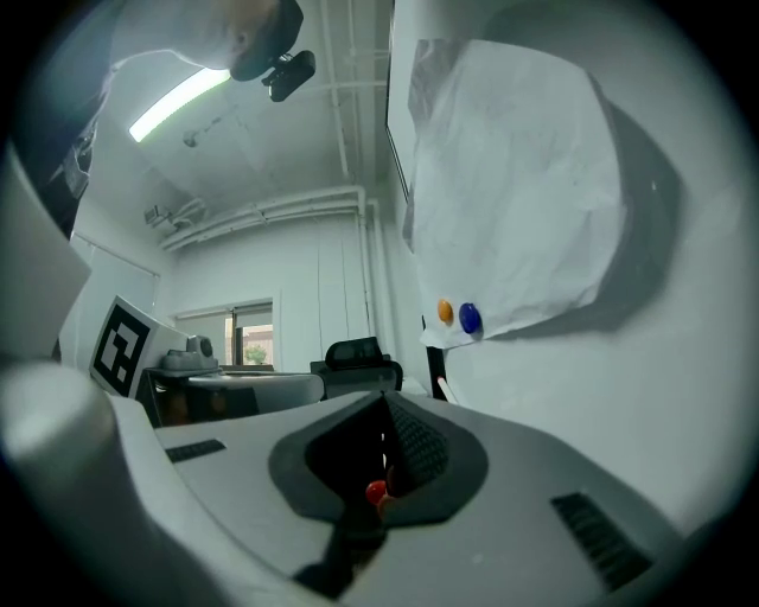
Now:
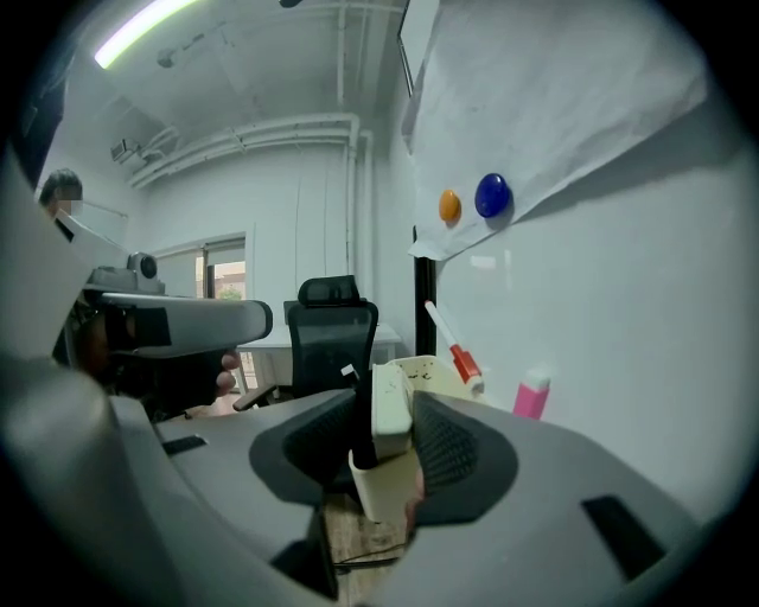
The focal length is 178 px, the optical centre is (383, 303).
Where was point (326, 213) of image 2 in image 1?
[345, 277]
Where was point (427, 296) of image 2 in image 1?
[439, 373]
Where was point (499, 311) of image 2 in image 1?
[484, 395]
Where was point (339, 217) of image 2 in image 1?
[357, 280]
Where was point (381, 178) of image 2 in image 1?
[390, 241]
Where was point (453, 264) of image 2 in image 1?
[453, 354]
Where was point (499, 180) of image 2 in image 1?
[473, 309]
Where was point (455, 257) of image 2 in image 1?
[454, 349]
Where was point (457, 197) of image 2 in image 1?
[449, 304]
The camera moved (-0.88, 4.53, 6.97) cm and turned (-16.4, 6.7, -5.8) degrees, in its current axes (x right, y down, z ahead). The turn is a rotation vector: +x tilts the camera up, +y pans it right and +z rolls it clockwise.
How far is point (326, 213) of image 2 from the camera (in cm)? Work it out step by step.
Same point in image 1: (345, 277)
Lens distortion: too large to triangulate
Estimated depth ≈ 172.9 cm
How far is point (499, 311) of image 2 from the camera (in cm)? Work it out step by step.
Same point in image 1: (484, 395)
Lens distortion: too large to triangulate
Estimated depth ≈ 11.1 cm
